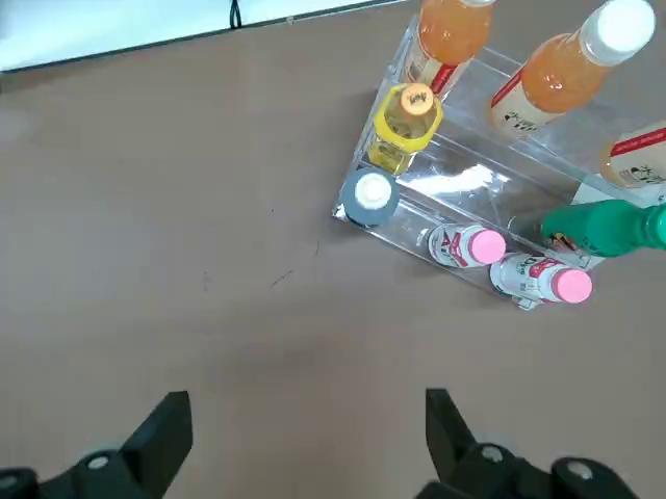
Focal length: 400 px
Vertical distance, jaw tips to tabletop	20 in.
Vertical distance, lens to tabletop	26 in.
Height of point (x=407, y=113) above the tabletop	12 in.
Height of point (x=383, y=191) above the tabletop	9 in.
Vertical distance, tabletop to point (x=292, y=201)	0 in.
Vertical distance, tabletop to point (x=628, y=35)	15 in.
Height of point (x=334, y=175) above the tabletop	0 in.
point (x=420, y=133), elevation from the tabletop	11 in.
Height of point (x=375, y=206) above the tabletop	9 in.
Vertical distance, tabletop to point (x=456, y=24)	13 in.
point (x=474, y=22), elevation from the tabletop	13 in.
